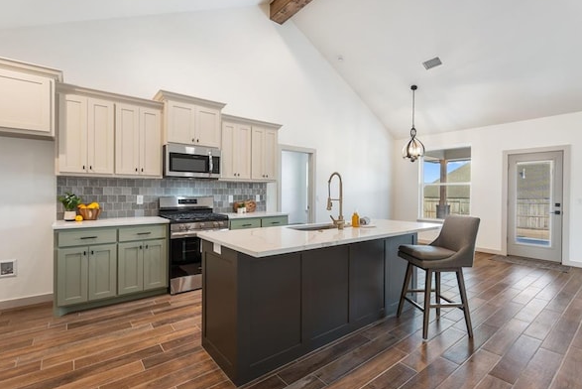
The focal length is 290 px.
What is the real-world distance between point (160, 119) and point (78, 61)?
1.04 metres

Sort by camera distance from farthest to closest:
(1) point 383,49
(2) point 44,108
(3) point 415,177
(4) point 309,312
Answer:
(3) point 415,177 > (1) point 383,49 > (2) point 44,108 > (4) point 309,312

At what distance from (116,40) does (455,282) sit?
17.7 ft

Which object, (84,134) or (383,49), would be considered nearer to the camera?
(84,134)

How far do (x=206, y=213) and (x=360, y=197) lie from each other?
364cm

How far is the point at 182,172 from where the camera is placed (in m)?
3.67

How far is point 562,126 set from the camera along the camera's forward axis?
486 centimetres

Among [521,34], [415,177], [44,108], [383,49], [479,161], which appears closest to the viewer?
[44,108]

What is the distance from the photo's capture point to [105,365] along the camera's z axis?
2068 millimetres

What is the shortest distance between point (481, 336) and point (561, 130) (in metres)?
4.51

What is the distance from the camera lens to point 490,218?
572cm

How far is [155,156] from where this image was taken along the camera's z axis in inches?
141

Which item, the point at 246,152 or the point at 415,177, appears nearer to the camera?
the point at 246,152

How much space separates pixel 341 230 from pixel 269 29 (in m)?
4.05

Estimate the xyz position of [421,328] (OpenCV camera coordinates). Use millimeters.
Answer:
(1170, 1200, 2568)

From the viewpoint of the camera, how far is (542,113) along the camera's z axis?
4998 millimetres

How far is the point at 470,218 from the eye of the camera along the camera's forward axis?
251 cm

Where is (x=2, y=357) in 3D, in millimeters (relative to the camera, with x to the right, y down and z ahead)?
(-2102, 1189, 2168)

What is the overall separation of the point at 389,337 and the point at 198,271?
7.50ft

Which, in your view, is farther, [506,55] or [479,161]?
[479,161]

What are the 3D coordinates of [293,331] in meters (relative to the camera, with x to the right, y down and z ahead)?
(0.02, 0.99, 2.09)

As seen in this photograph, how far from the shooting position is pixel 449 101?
554 centimetres

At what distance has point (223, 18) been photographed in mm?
4484
